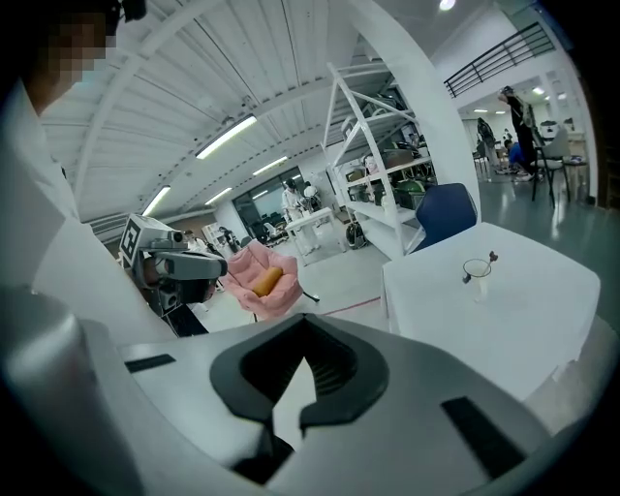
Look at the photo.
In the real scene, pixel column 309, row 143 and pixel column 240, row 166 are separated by 8 feet, point to point.
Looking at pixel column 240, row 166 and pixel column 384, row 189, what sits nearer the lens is pixel column 384, row 189.
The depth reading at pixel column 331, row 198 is 17 feet.
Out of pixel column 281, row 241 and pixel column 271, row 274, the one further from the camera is pixel column 281, row 241.
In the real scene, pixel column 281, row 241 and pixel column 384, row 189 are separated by 13 feet, point to point.
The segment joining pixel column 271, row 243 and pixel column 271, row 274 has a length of 12 feet.
